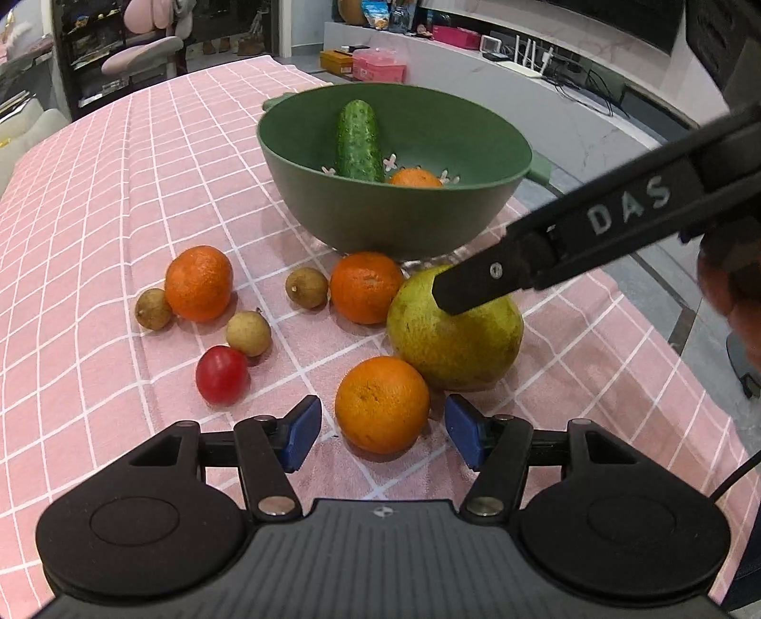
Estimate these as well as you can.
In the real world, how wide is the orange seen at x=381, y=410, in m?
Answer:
0.040
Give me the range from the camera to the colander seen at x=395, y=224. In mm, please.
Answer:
187
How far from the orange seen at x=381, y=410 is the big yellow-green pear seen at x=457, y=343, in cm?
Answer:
4.3
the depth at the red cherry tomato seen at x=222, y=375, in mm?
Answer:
162
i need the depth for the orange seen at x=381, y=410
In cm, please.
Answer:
13.4
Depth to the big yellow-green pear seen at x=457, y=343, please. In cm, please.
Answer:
14.9
